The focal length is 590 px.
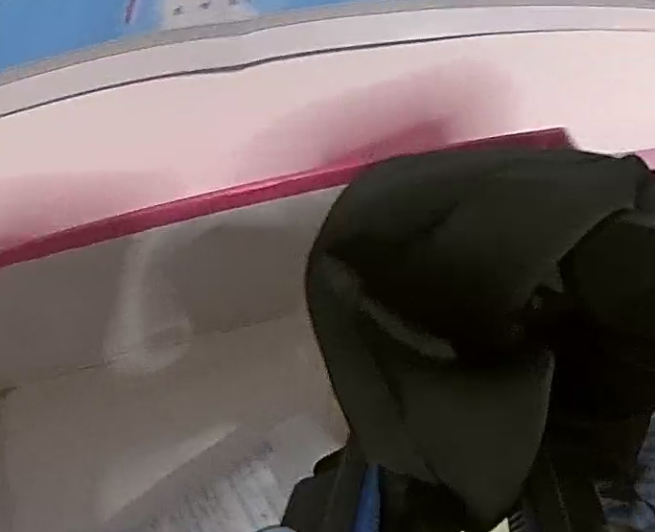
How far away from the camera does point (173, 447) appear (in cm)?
24.7

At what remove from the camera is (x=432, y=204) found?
0.310ft

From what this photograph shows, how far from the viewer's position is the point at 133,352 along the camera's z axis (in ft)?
0.87

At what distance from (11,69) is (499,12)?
196 mm

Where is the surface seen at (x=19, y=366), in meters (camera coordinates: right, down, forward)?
(-0.146, 0.044, 0.246)

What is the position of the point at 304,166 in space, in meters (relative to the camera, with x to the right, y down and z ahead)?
(-0.011, -0.045, 0.265)

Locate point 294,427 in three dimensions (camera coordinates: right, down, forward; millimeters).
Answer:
(-16, 70, 252)

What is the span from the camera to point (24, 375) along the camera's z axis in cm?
25.3

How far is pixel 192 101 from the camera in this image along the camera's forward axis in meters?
0.22

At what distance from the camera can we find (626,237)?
8.1cm

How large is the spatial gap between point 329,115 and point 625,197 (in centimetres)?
17.6

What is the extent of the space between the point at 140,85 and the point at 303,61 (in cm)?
6.5

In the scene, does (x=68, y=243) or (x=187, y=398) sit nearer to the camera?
(x=68, y=243)

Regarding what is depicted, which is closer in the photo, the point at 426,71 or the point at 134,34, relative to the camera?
the point at 134,34

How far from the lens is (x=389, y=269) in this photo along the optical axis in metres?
0.10

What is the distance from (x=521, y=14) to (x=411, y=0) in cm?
5.3

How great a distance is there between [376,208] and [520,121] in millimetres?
209

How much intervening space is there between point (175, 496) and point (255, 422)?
0.161 ft

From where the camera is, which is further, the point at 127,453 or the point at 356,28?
the point at 127,453

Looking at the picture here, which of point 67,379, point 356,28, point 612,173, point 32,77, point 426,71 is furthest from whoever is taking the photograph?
point 67,379

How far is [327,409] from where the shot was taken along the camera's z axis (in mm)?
257

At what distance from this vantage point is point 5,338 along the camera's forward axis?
22.7 centimetres

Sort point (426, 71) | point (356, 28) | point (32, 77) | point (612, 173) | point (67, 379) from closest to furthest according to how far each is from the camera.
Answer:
point (612, 173)
point (32, 77)
point (356, 28)
point (426, 71)
point (67, 379)
